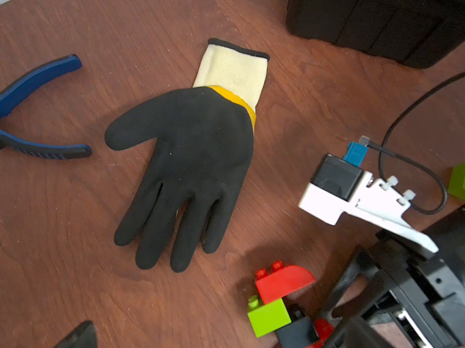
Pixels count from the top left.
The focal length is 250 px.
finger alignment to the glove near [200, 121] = 1.0 inches to the left; 0.8 inches up
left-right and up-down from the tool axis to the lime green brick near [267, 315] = 1.5 inches to the right; 4.0 inches down
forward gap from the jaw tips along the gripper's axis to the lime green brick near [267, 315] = 3.2 inches
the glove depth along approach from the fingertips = 8.2 inches
